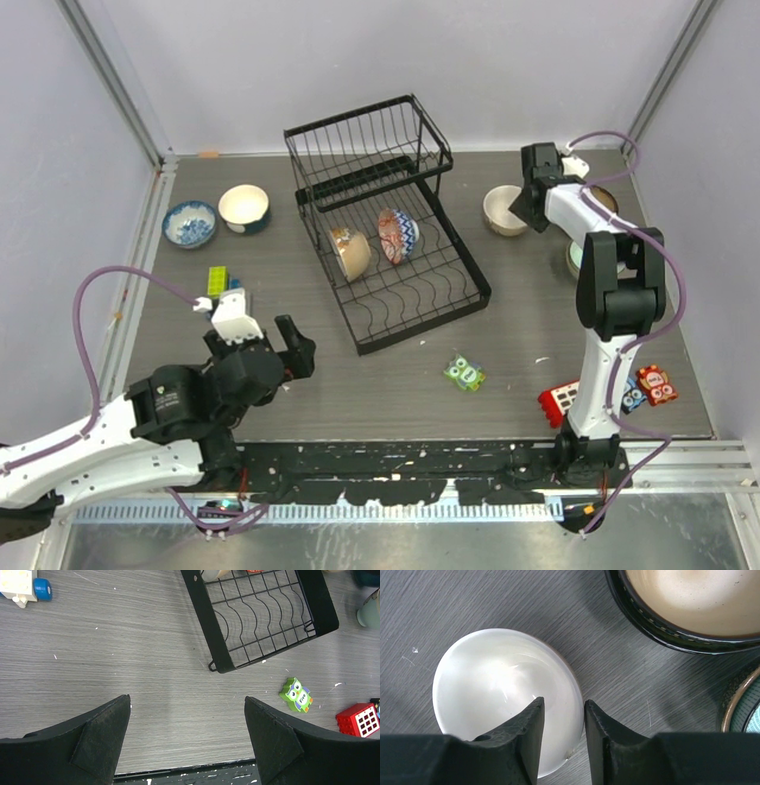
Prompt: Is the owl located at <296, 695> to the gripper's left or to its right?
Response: right

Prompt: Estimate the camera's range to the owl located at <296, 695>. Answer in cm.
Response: 39.8

